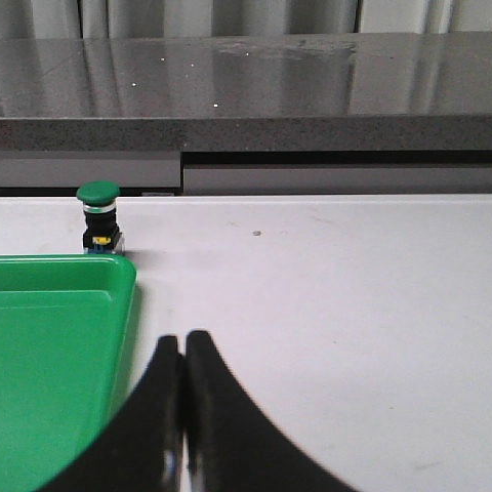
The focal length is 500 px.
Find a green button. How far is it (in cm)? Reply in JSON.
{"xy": [97, 194], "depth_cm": 43.6}
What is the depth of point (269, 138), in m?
0.560
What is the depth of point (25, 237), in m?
0.527
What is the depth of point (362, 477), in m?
0.284
